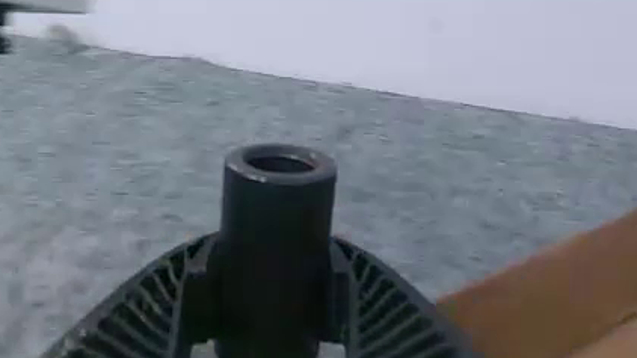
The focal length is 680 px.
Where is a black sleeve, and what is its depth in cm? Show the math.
Pixel: (273, 254)
Edges: (212, 249), (331, 271)
Span in pixels = √((331 − 212)² + (271 − 249)²) = 121 px
Physical span ≈ 2.2 cm
Depth = focal length × physical span / span in pixels = 680 × 2.2 / 121 = 12.4 cm
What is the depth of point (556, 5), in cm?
47.0
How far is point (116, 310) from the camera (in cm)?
10.3
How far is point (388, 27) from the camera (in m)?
0.524
